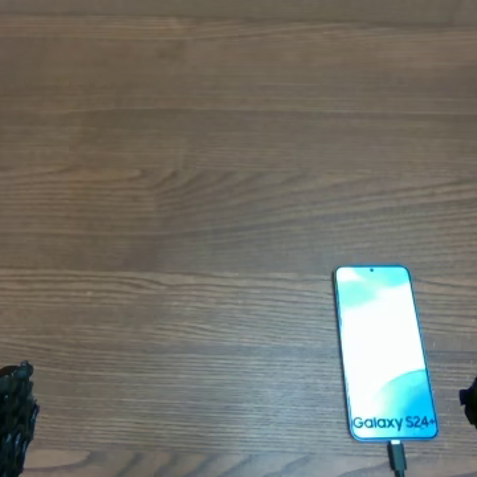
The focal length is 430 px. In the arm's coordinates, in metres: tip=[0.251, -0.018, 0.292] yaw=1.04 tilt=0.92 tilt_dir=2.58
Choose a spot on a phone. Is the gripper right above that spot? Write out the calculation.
Phone: pixel (384, 359)
Spot straight below the gripper: (223, 436)
Error right in the image ≈ 0.144 m
Error up in the image ≈ 0.065 m
Image right, in the arm's axes = (cos(yaw), sin(yaw)) = (cos(1.04), sin(1.04)) = (0.506, 0.862)
Image up, in the arm's axes = (-sin(yaw), cos(yaw)) = (-0.862, 0.506)
Move = error right * image right + error up * image up = 0.144 * (0.506, 0.862) + 0.065 * (-0.862, 0.506) = (0.017, 0.157) m
Goal = tip + move = (0.251, -0.018) + (0.017, 0.157) = (0.268, 0.139) m
Length of the move = sqrt(0.017^2 + 0.157^2) = 0.158 m
Lined up (within 0.02 m)? 0.158 >= 0.02, so no
